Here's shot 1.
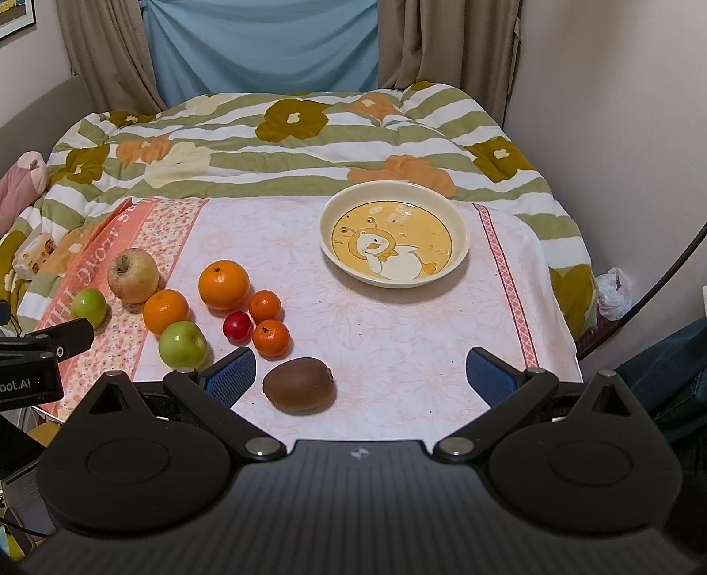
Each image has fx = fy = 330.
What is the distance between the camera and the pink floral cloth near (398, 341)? 348 millimeters
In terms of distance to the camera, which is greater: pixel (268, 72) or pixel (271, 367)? pixel (268, 72)
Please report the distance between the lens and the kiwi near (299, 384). 277 millimeters
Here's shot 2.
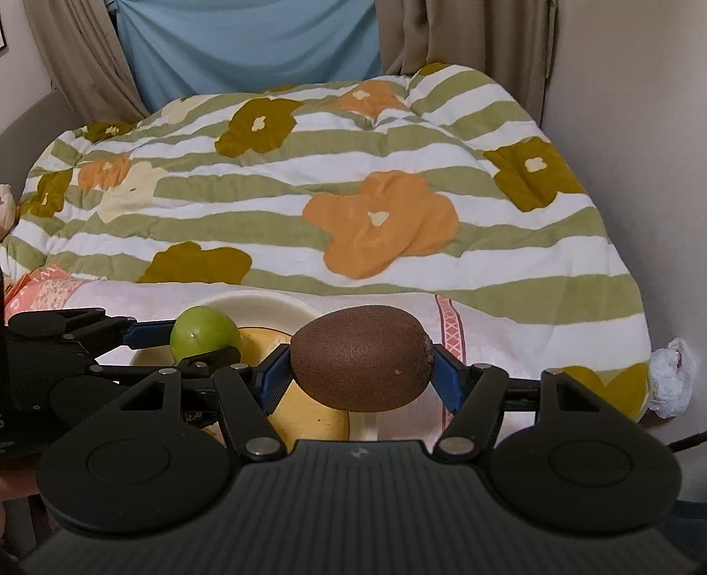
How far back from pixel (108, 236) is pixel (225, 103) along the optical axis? 212 millimeters
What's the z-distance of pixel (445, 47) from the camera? 832 millimeters
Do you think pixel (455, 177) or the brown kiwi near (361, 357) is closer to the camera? the brown kiwi near (361, 357)
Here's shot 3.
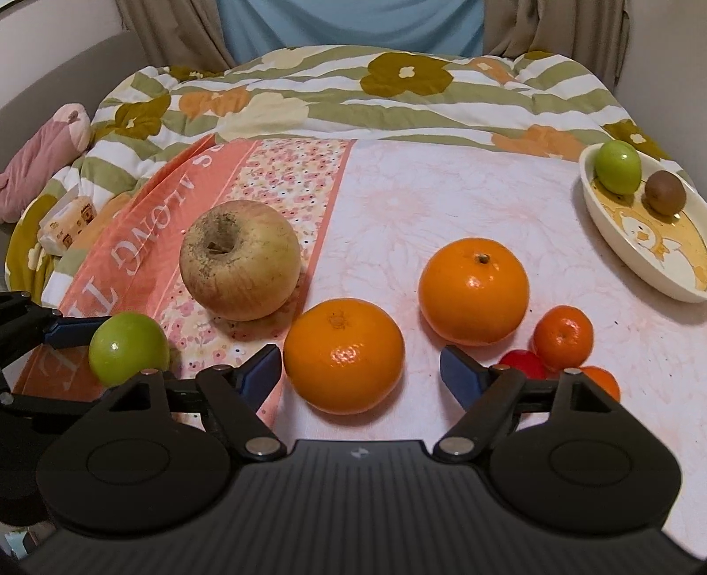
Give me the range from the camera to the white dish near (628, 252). 178 millimeters
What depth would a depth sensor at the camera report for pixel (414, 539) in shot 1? 35 millimeters
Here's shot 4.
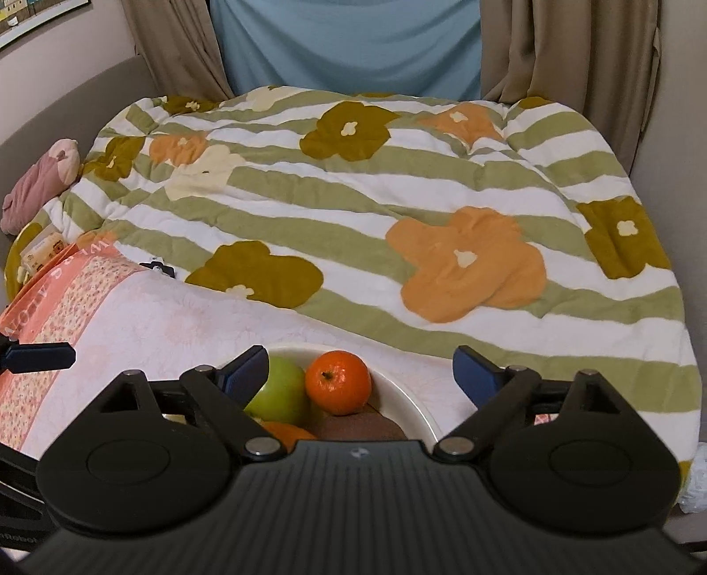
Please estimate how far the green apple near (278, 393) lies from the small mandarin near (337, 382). 37 millimeters
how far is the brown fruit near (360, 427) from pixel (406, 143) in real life 634 millimeters
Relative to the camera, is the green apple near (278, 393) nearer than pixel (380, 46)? yes
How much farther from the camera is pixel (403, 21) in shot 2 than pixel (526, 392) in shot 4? 737 millimeters
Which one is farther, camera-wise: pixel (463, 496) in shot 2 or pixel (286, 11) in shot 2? pixel (286, 11) in shot 2
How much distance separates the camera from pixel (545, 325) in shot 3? 156 millimeters
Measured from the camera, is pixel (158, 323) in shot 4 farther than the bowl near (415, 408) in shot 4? yes
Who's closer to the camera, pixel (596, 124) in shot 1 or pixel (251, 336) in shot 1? pixel (251, 336) in shot 1
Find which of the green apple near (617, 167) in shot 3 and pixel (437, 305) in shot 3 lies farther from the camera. the green apple near (617, 167) in shot 3
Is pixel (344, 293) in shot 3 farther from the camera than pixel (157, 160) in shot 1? no
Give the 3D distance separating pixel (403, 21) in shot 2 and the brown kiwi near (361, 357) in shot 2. 1089 millimeters
